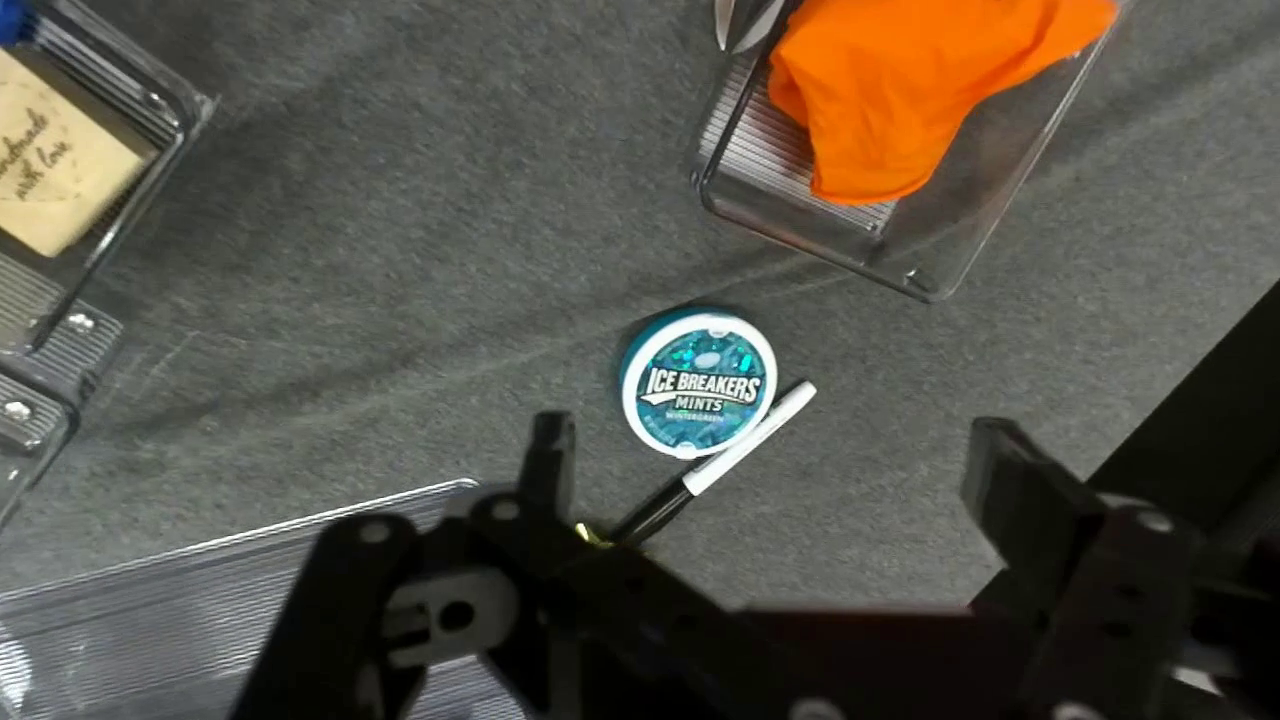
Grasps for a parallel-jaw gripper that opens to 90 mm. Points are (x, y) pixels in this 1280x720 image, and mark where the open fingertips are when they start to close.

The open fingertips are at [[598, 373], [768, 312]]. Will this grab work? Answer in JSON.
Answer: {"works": true}

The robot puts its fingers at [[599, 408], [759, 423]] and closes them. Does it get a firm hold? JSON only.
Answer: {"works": true}

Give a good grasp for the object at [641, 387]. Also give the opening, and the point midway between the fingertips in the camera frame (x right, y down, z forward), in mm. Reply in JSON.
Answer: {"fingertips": [[618, 422], [770, 329]], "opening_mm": 90, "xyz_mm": [27, 7, 371]}

